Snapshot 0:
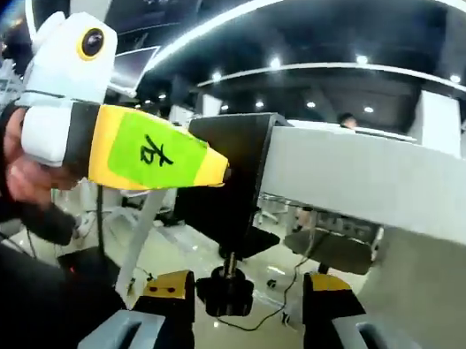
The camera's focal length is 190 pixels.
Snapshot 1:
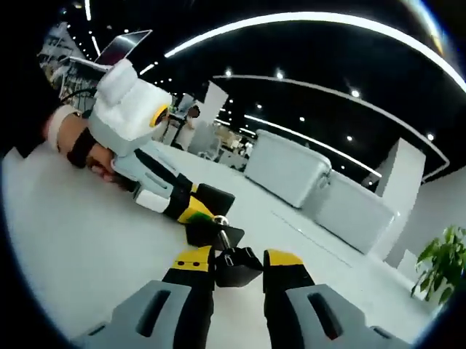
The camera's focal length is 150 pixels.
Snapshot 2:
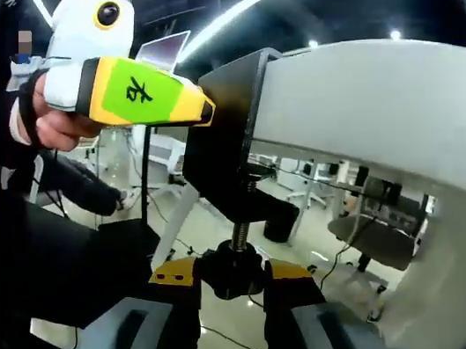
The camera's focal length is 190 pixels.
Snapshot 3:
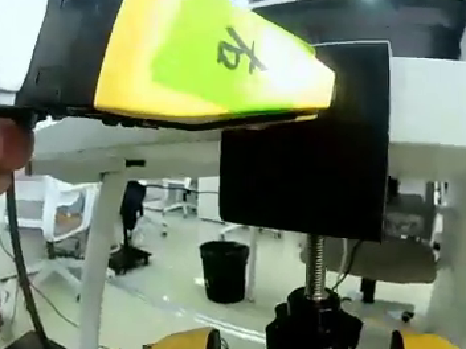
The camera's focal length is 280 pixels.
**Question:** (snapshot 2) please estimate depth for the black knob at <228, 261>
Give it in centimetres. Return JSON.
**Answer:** {"result_cm": 9.1}

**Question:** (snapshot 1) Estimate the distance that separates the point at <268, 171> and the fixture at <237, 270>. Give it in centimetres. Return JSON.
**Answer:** {"result_cm": 71.3}

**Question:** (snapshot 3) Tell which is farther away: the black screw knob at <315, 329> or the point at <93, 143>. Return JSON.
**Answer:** {"result": "point at <93, 143>"}

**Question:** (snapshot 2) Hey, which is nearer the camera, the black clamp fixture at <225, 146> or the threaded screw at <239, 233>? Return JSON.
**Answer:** {"result": "black clamp fixture"}

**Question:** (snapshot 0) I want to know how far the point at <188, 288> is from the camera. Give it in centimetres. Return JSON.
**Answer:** {"result_cm": 8.2}

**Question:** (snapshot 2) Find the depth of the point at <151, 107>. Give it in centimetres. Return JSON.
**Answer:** {"result_cm": 5.4}

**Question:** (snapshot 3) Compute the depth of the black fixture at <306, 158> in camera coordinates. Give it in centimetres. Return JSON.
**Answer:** {"result_cm": 6.8}

